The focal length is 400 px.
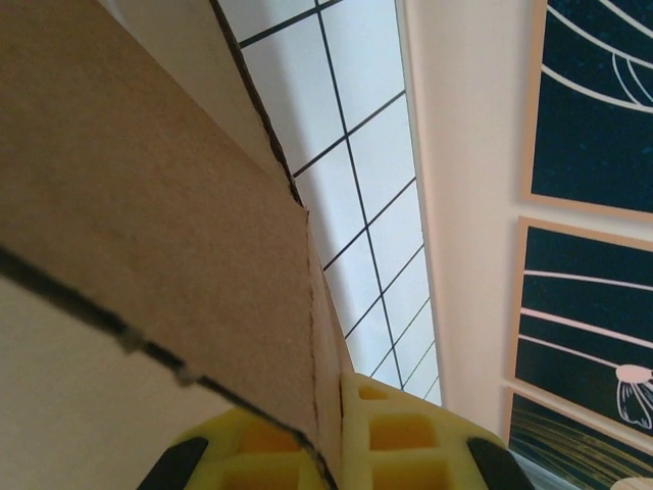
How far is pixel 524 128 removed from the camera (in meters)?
0.39

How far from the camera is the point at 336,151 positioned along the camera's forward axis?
0.34m

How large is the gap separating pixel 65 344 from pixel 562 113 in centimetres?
41.9

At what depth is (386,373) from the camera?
536mm

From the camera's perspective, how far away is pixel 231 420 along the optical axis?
0.07 metres

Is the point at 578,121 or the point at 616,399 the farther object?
the point at 616,399

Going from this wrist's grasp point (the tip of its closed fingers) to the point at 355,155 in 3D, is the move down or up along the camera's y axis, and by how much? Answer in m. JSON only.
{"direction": "up", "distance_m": 0.117}

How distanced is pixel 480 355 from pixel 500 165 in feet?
1.17

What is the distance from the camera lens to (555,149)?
38.4cm

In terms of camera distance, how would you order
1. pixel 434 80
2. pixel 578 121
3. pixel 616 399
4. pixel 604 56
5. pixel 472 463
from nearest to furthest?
pixel 472 463
pixel 604 56
pixel 578 121
pixel 434 80
pixel 616 399

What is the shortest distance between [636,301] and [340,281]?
32.0 cm

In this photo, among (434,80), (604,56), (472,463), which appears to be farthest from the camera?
(434,80)

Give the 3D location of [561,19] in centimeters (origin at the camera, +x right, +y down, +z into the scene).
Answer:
(18.9, -18.1, 31.9)

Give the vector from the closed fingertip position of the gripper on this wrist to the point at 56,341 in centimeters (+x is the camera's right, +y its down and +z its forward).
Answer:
(-14.1, 1.5, 11.4)

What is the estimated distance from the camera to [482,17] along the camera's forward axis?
353mm

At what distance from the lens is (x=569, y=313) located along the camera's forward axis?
493 millimetres

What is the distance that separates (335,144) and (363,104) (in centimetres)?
5.0

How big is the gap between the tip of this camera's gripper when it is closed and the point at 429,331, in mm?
548

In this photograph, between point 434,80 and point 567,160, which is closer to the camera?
point 567,160

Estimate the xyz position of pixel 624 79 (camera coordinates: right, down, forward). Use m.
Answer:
(0.238, -0.133, 0.317)

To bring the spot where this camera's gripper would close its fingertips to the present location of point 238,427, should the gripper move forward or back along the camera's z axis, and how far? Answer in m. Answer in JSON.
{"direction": "back", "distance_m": 0.026}

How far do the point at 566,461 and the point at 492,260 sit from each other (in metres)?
0.45

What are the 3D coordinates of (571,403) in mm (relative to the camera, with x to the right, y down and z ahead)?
(367, 232, 592)

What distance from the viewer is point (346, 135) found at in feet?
1.15

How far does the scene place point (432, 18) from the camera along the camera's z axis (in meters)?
0.38

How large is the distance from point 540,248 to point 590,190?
95mm

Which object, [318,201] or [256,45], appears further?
[318,201]
